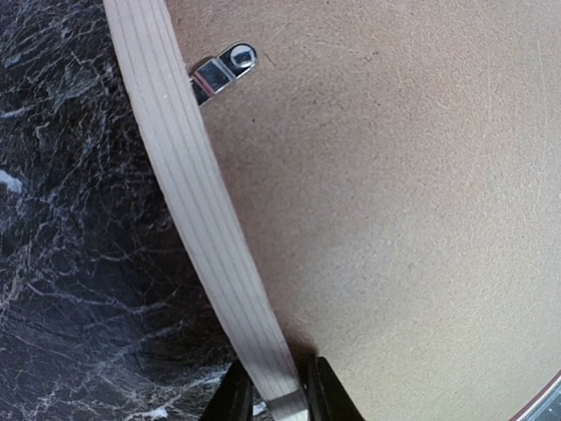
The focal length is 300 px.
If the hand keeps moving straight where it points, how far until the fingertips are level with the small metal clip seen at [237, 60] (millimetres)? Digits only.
23
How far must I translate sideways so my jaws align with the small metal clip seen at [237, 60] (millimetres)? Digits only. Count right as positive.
-12
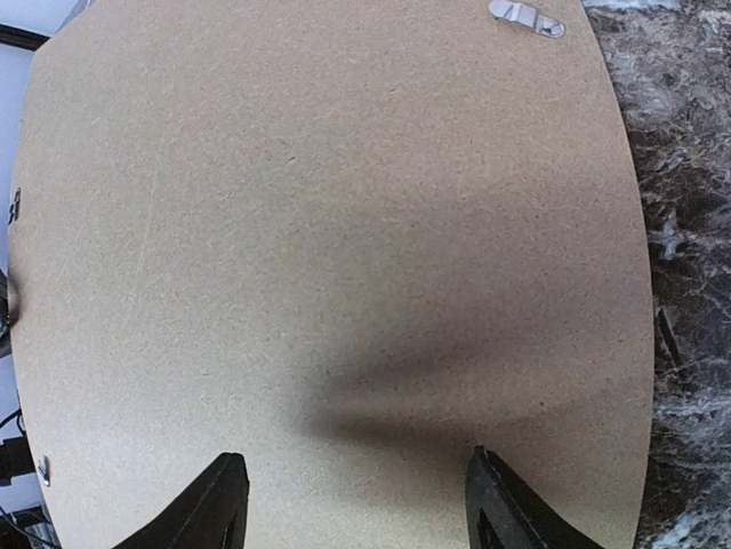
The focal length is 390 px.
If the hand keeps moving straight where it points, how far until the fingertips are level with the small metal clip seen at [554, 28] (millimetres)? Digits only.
55
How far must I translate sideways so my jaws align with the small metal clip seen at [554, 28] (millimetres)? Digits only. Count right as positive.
61
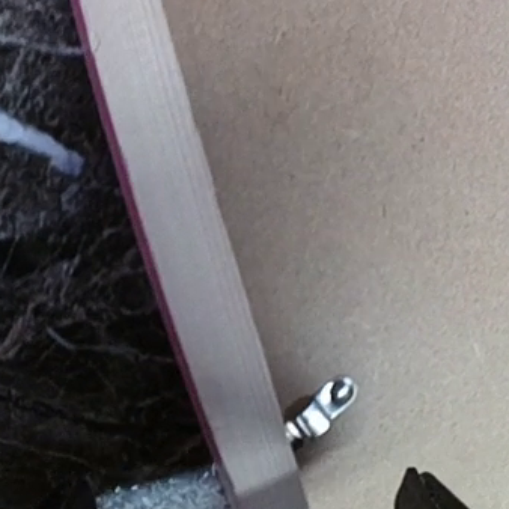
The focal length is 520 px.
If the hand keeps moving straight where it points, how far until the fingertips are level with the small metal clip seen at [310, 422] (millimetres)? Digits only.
26
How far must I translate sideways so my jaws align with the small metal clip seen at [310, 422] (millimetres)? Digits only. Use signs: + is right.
15
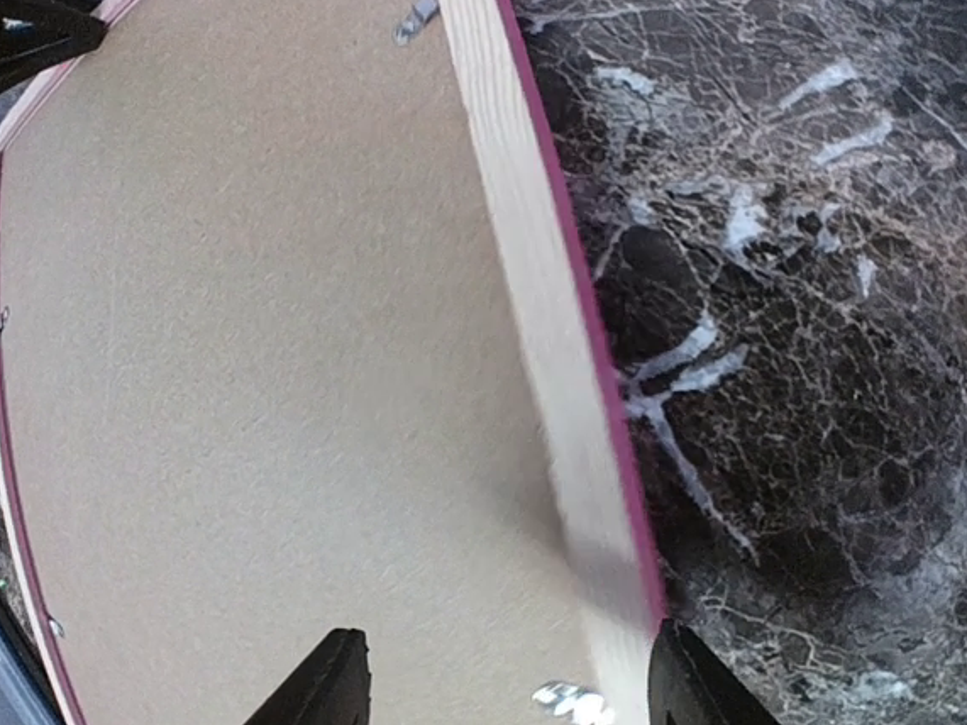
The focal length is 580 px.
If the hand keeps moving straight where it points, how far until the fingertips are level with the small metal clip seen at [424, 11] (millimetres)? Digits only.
110
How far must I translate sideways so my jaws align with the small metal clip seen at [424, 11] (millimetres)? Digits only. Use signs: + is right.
-25
